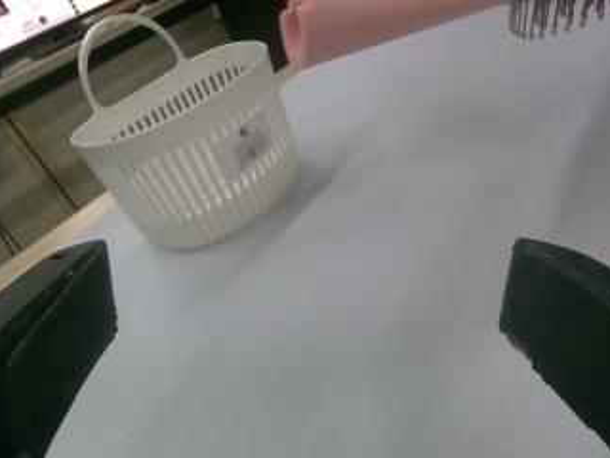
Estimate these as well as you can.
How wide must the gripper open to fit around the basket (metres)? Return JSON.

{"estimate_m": 0.159}

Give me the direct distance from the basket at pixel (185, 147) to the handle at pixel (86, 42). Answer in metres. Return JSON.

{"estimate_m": 0.122}

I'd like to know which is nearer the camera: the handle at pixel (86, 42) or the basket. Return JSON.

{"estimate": "basket"}

